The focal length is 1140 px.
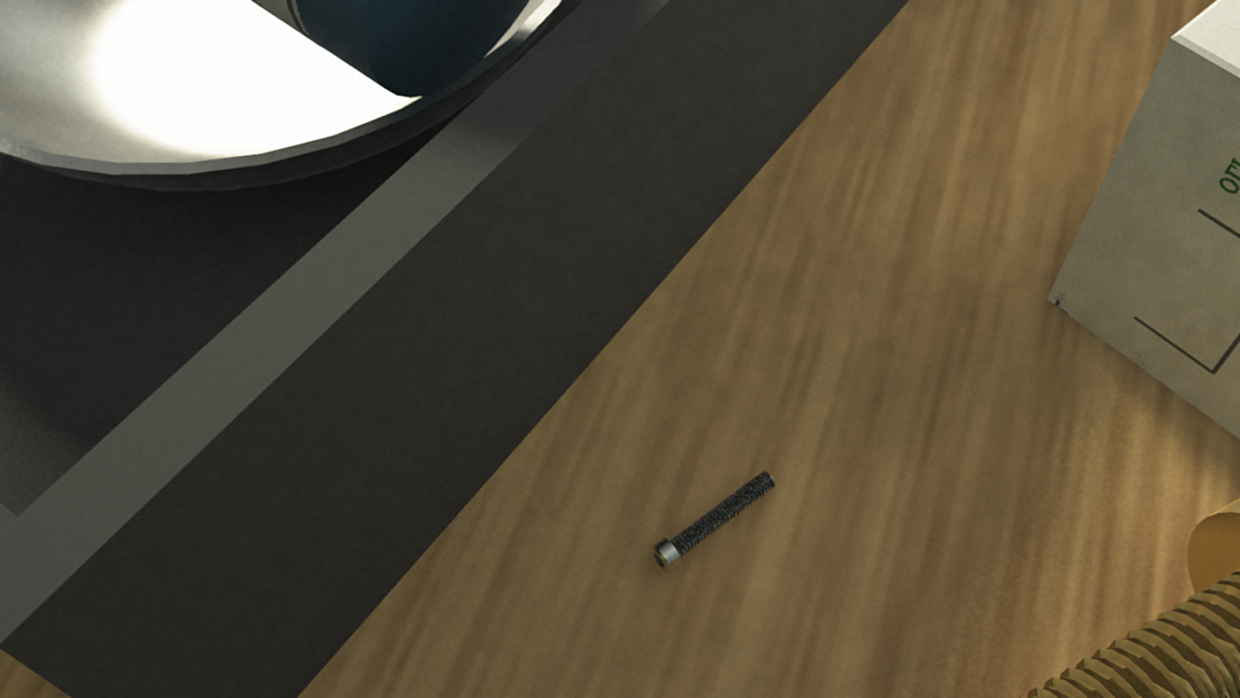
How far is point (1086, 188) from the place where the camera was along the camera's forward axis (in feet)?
0.857

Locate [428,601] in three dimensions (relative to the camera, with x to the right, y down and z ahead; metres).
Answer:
(-0.036, 0.047, 0.212)

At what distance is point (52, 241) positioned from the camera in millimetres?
259

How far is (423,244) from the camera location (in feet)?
0.539

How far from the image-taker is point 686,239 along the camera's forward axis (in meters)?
0.250

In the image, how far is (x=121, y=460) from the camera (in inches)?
5.69

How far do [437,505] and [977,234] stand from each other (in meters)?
0.133

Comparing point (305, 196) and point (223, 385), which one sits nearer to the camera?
point (223, 385)

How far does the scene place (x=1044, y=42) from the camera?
0.945 feet

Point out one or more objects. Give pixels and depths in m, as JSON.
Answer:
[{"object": "bolt", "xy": [709, 523], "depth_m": 0.213}]

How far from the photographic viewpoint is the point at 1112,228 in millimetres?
218

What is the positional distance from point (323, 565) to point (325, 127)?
0.123m

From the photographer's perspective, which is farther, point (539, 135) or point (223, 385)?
point (539, 135)

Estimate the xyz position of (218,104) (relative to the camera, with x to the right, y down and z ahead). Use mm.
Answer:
(-97, -59, 276)

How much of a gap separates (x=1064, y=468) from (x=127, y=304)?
19.8cm

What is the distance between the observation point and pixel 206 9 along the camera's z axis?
0.295 meters

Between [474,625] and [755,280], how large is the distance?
0.096m

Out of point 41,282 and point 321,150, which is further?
point 41,282
